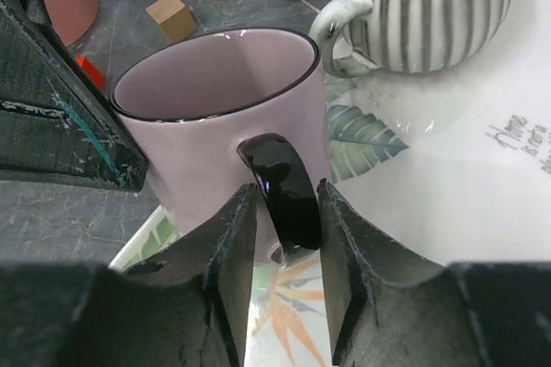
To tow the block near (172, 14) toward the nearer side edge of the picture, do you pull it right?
No
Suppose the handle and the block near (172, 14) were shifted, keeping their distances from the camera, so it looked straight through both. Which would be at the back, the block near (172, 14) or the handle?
The block
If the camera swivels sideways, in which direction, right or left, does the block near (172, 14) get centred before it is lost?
Left
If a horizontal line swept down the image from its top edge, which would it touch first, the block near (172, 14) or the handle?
The block
